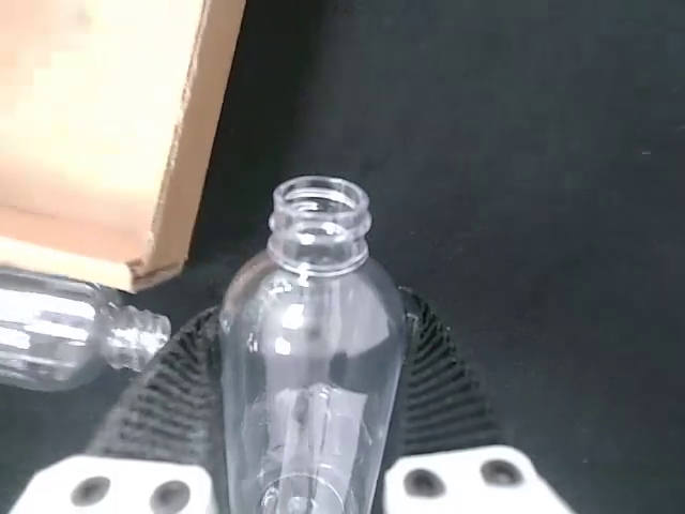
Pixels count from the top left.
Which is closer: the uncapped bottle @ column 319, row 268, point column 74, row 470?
point column 74, row 470
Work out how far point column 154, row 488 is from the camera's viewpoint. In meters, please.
0.07 meters
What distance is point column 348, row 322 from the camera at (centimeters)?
11 centimeters
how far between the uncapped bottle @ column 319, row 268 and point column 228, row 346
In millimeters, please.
28 millimeters
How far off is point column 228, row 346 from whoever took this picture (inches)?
4 inches
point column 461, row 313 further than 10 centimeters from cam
yep
